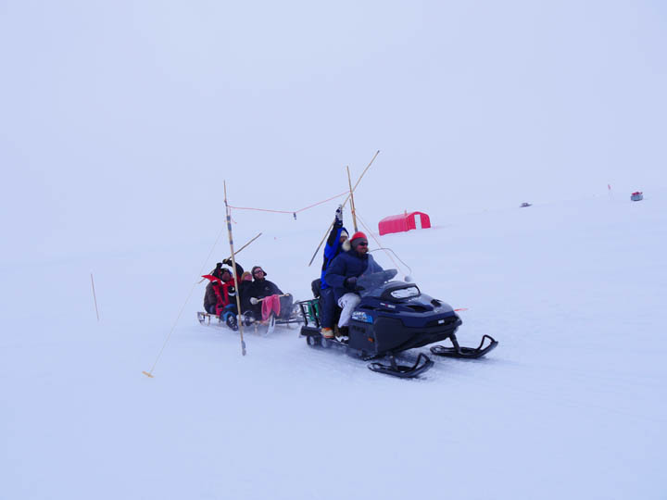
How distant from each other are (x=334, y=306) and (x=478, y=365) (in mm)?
2209

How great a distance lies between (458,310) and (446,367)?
9.52 ft

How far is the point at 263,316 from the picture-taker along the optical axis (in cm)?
852

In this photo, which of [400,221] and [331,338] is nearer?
[331,338]

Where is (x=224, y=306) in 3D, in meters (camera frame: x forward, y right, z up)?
(9.56, -2.38, -1.22)

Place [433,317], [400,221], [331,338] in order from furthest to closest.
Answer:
1. [400,221]
2. [331,338]
3. [433,317]

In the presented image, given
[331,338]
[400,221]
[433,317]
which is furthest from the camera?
[400,221]

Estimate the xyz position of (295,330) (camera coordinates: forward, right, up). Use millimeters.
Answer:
(8820, -775, -1615)

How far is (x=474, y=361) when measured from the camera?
5.34 m

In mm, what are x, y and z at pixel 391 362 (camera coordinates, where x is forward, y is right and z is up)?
(5223, 691, -1344)

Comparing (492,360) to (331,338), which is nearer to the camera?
(492,360)

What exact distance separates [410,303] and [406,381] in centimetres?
96

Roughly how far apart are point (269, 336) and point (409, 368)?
12.6ft

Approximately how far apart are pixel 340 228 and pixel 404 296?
6.34ft

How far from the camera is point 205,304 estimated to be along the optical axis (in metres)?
10.0

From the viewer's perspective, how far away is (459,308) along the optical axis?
28.3ft

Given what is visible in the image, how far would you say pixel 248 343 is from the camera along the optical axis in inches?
310

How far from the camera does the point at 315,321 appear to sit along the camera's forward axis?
7.32 metres

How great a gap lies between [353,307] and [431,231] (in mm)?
23159

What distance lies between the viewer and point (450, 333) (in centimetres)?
535

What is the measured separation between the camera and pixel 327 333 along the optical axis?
6.50 meters

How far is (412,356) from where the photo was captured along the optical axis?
5.91 m
